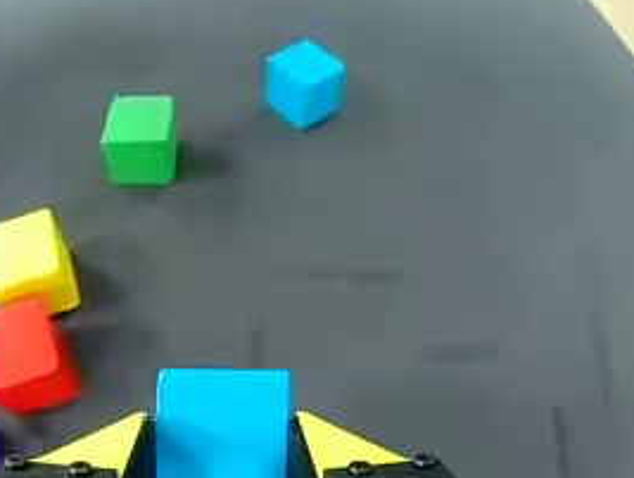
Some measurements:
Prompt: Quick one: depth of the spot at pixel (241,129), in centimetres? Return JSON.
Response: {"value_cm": 25.4}

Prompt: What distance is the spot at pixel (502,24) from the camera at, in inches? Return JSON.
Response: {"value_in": 14.2}

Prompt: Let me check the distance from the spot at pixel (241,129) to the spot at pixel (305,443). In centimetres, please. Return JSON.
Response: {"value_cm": 19.4}

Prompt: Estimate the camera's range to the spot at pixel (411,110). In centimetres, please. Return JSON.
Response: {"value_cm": 28.1}

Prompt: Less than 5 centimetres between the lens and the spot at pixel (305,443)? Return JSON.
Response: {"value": false}

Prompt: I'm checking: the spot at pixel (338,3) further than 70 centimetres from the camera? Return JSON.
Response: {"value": false}

